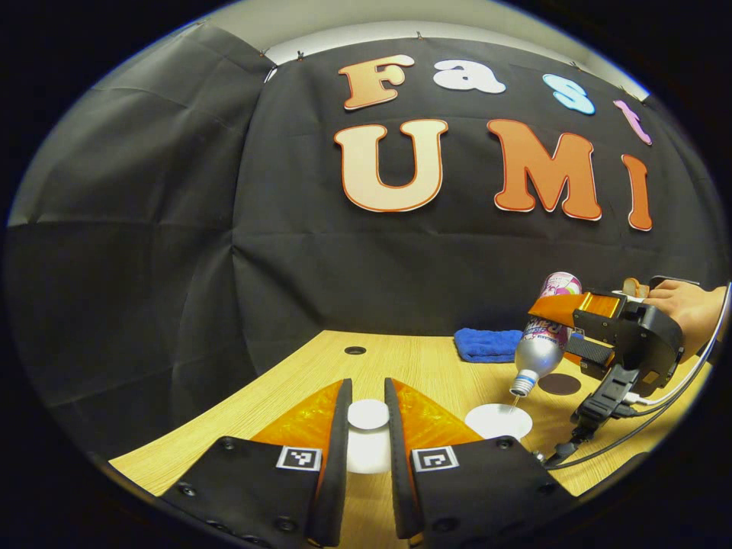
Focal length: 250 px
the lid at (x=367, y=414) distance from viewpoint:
9.9 centimeters.
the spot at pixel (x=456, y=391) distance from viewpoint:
38.7 centimeters.
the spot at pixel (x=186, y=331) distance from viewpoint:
45.4 centimeters.
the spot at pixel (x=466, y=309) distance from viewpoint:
64.7 centimeters.
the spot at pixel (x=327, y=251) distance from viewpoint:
70.2 centimeters.
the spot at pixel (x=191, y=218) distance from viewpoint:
47.6 centimeters.
